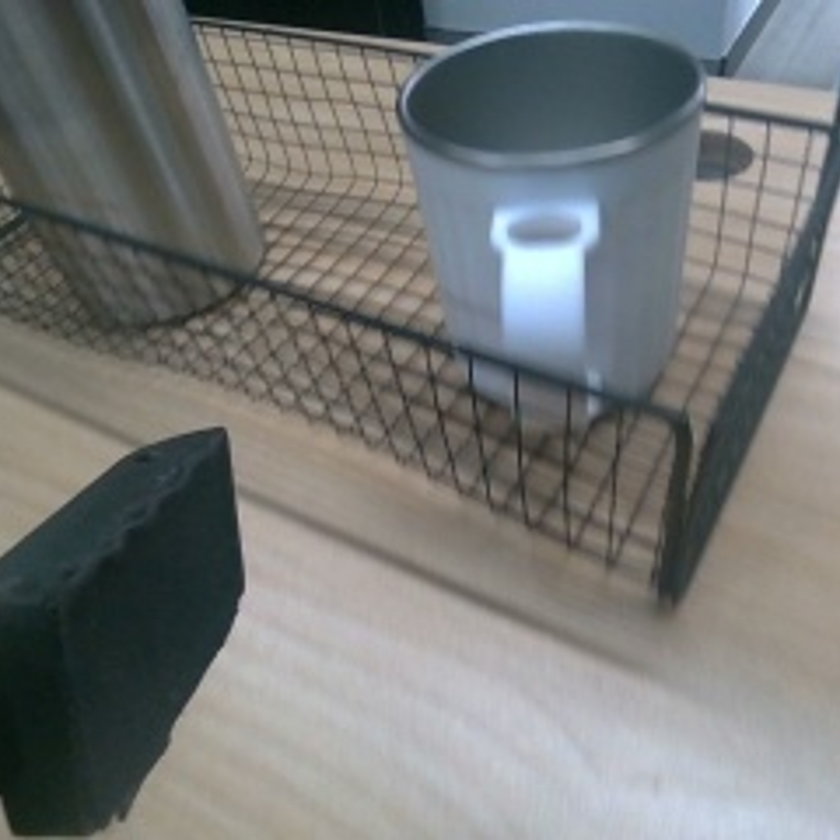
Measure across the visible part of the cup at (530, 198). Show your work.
True span ≈ 7.8 cm
Opposite edges: (417, 185), (688, 218)
Apparent span = sqrt((688 - 417)^2 + (218 - 185)^2) = 273 px
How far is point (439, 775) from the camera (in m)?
0.192
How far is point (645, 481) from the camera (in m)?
0.247
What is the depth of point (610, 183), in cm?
19.0
